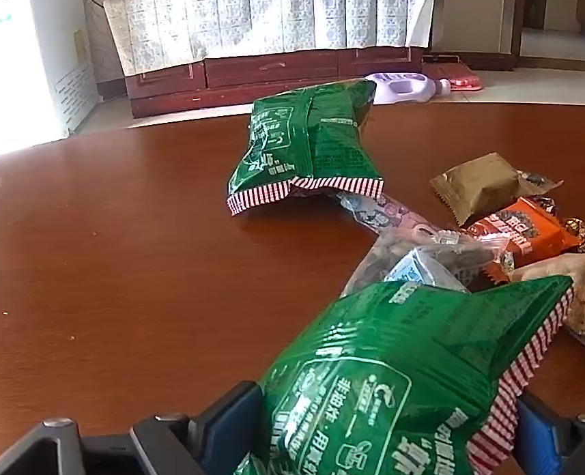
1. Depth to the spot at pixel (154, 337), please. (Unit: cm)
27.7
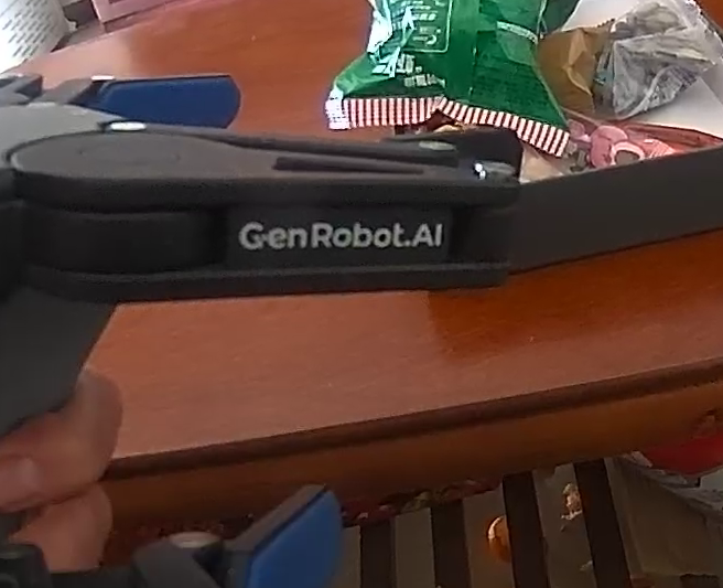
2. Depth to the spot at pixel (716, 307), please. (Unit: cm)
31.7
